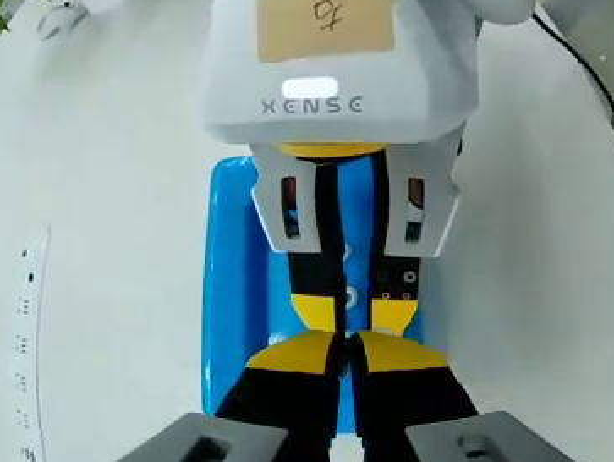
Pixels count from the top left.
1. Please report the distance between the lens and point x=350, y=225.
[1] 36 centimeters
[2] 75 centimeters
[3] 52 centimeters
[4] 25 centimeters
4
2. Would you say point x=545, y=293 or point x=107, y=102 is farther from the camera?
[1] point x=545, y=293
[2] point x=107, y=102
2
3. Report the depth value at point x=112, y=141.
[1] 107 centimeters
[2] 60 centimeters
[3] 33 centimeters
3
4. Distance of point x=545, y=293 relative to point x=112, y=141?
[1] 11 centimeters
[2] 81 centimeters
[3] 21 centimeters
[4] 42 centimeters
4
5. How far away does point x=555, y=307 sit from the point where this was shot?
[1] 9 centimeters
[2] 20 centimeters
2
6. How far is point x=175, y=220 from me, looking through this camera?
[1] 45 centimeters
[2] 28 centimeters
2
